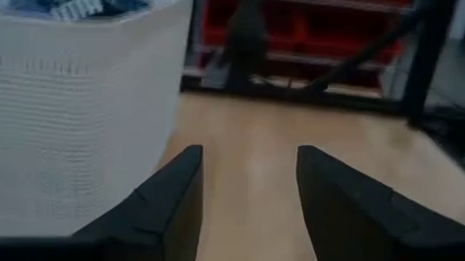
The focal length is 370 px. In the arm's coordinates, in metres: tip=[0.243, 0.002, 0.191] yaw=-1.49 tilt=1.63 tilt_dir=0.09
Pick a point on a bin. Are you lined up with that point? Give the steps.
Bin: at (18, 86)
Where the gripper would land if lowered vertically: below the picture
Gap right in the picture ~ -0.130 m
Gap up in the picture ~ 0.108 m
Picture right, in the arm's axes = (cos(yaw), sin(yaw)) = (cos(-1.49), sin(-1.49)) = (0.081, -0.997)
Picture up, in the arm's axes = (-sin(yaw), cos(yaw)) = (0.997, 0.081)
Move = gap right * picture right + gap up * picture up = -0.130 * (0.081, -0.997) + 0.108 * (0.997, 0.081) = (0.097, 0.138) m
New position = tip + move = (0.243, 0.002) + (0.097, 0.138) = (0.340, 0.140) m
Distance to move = sqrt(0.097**2 + 0.138**2) = 0.169 m
Lined up (within 0.02 m)? 0.169 >= 0.02, so no
